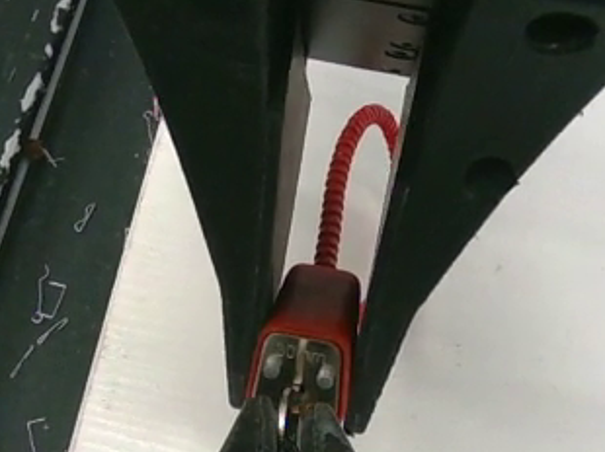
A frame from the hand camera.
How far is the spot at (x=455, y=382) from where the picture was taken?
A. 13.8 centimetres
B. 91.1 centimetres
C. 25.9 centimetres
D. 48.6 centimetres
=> C. 25.9 centimetres
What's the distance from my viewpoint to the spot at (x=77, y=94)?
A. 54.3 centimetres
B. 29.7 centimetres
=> B. 29.7 centimetres
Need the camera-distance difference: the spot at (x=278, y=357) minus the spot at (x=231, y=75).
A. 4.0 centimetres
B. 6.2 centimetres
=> A. 4.0 centimetres
